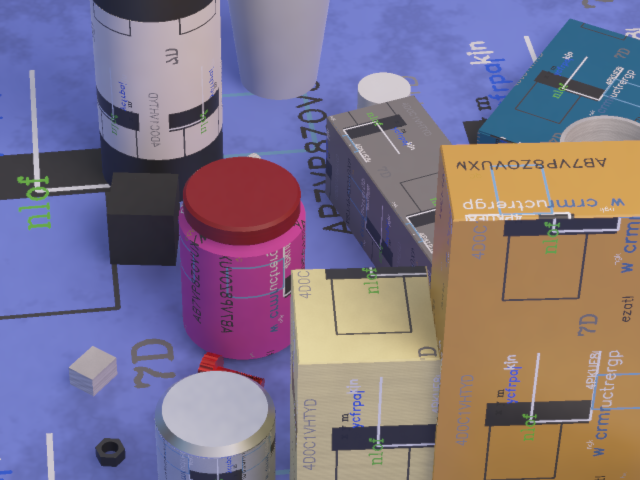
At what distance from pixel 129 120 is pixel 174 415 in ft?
1.114

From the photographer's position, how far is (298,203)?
1226 millimetres

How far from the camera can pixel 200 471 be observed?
3.479 feet

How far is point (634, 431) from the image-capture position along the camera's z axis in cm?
100.5

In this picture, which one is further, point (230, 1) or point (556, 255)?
point (230, 1)

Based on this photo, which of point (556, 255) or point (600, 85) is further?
point (600, 85)

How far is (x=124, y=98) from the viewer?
1.344 meters

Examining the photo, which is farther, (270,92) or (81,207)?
(270,92)

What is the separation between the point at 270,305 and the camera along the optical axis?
1.246 meters

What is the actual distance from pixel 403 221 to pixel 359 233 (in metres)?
0.088

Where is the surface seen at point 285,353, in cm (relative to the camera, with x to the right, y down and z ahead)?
(-2.3, 7.4, 128.4)

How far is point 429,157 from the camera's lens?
4.364 feet

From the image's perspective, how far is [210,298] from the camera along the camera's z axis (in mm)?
1243

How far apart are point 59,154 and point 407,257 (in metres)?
0.301

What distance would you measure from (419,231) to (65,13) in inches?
17.50

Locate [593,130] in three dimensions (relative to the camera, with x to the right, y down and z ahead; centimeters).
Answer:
(18.7, -7.5, 134.3)

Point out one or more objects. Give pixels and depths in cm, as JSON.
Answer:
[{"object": "nut", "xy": [107, 447], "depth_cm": 121.3}]

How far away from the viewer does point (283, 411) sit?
1244mm
